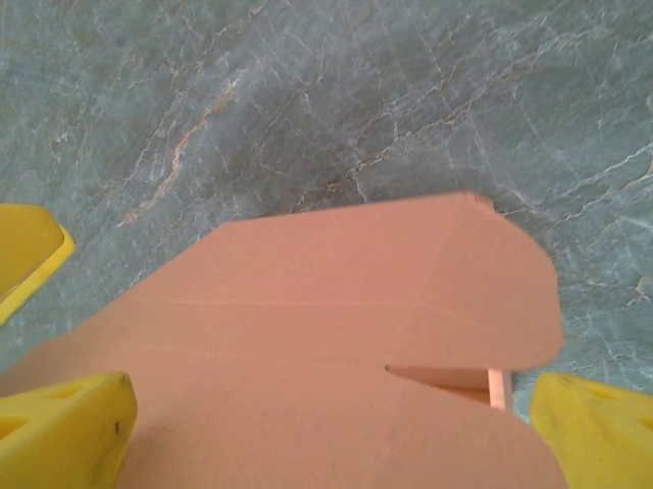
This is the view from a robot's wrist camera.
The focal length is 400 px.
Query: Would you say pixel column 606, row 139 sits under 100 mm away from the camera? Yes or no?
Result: No
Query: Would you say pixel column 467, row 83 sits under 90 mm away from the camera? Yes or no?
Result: No
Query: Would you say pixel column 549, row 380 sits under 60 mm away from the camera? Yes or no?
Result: No
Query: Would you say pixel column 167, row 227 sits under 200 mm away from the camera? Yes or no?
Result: No
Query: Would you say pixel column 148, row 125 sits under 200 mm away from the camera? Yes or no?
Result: No
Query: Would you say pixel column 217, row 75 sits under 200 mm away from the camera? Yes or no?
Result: No
